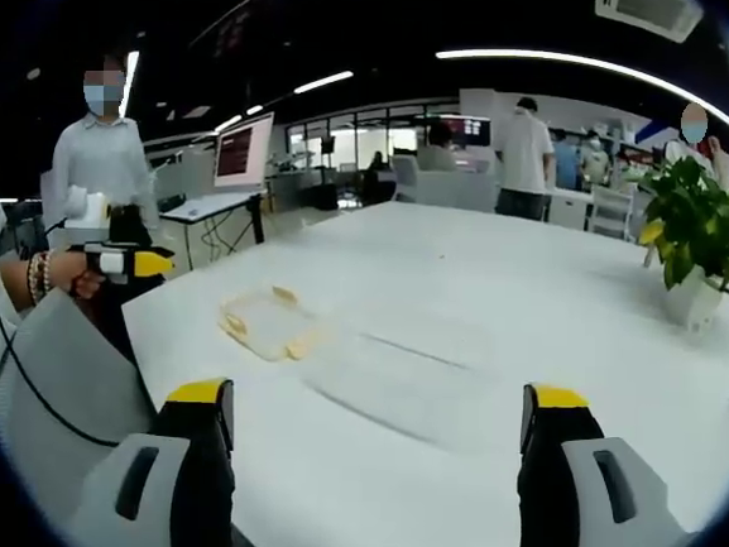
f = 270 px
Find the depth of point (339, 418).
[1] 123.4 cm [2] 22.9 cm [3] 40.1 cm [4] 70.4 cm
2
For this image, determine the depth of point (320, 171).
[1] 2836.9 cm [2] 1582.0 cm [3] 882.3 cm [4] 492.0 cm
4
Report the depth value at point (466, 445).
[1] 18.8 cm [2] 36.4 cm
1
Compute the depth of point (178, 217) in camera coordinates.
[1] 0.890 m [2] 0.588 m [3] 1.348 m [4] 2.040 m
2
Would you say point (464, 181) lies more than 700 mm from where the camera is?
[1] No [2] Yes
2
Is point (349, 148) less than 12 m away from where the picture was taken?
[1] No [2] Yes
2
